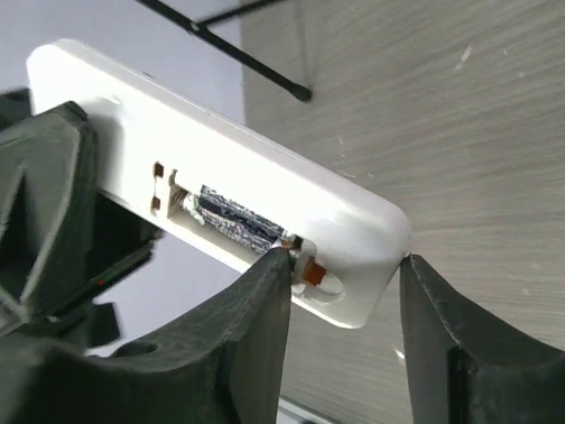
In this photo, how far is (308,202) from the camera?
0.444 feet

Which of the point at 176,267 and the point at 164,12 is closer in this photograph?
the point at 164,12

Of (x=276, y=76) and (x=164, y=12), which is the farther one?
(x=276, y=76)

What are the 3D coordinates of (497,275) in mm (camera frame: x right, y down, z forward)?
(176, 52, 376)

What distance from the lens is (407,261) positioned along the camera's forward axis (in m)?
0.130

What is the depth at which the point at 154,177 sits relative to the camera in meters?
0.160

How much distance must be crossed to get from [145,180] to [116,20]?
0.681 m

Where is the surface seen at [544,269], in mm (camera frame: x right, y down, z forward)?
(197, 44, 340)

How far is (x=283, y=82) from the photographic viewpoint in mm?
588

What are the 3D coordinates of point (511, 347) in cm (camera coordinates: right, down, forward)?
(3.6, 2.1, 7.2)

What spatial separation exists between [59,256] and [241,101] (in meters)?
0.633

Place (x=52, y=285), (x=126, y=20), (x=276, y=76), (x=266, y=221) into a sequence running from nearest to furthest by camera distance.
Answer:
(x=266, y=221)
(x=52, y=285)
(x=276, y=76)
(x=126, y=20)

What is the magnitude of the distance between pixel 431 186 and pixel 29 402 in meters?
0.432

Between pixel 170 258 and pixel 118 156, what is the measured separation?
63.3 centimetres

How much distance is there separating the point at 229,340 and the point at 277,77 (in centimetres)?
53.3

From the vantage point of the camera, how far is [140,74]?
0.157 meters

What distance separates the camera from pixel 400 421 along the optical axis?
1.588ft

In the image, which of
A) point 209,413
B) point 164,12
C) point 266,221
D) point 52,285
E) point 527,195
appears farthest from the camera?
point 164,12

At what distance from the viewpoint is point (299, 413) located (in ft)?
2.150

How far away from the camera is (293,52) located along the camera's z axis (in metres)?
0.641

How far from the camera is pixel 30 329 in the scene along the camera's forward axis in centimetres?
20.4

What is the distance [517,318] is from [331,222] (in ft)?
0.972

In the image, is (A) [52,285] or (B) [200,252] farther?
(B) [200,252]
